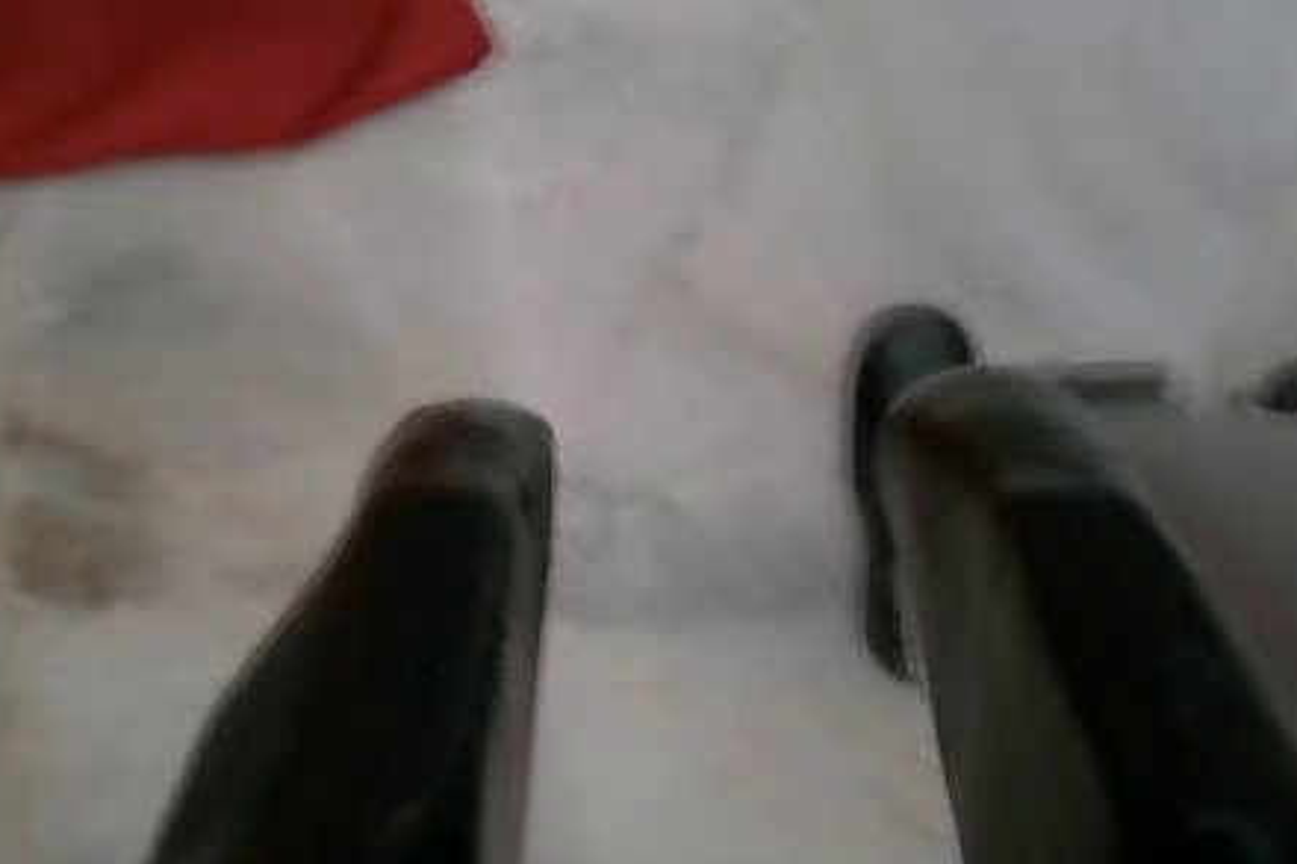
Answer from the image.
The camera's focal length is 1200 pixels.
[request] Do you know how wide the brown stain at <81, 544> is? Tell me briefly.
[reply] Close to 7.8 cm.
